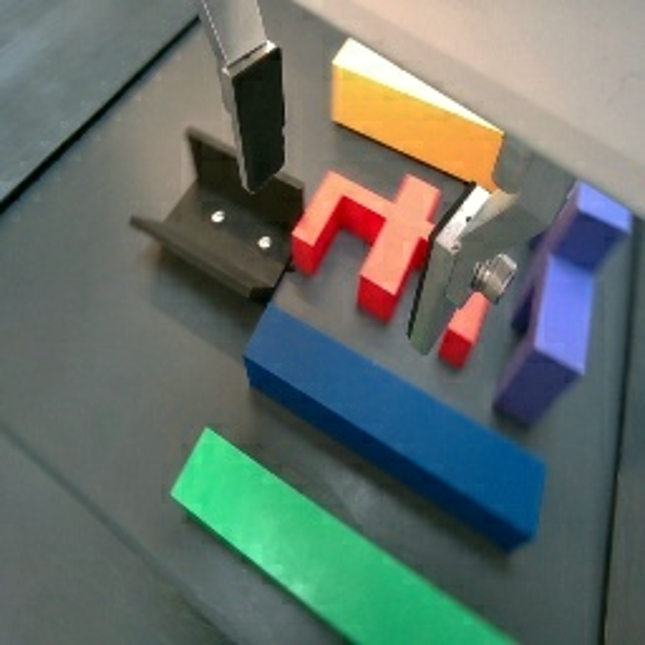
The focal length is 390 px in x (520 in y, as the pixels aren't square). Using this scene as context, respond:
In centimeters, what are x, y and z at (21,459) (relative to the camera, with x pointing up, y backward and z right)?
(-7.1, -26.6, -20.1)

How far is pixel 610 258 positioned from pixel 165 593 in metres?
0.41

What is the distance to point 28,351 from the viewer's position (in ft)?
1.03

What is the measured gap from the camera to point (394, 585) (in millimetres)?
213

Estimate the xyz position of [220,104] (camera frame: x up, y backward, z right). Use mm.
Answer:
(186, -445, -108)

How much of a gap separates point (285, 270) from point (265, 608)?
0.650 ft

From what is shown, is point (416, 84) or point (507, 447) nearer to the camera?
point (507, 447)

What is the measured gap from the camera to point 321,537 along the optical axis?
0.732 ft

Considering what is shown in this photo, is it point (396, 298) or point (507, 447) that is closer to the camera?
point (507, 447)

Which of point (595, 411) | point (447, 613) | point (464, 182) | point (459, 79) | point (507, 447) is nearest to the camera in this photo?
point (459, 79)

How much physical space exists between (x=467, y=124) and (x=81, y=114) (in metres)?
0.40

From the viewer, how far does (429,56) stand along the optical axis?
7.3 centimetres

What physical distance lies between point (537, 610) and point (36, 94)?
540mm

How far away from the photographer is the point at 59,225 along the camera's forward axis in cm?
36.9

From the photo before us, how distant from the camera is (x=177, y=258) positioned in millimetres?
353

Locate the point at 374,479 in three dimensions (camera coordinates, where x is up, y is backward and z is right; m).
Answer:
(-0.082, -0.273, 0.041)

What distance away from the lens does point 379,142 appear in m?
0.42

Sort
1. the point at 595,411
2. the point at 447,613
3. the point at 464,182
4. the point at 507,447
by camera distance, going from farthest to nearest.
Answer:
the point at 464,182
the point at 595,411
the point at 507,447
the point at 447,613

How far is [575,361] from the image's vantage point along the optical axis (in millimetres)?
236

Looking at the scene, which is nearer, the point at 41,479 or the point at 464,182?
the point at 41,479

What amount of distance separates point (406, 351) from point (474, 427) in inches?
3.06

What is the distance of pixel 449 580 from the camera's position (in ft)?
0.81

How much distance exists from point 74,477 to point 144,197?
8.12 inches
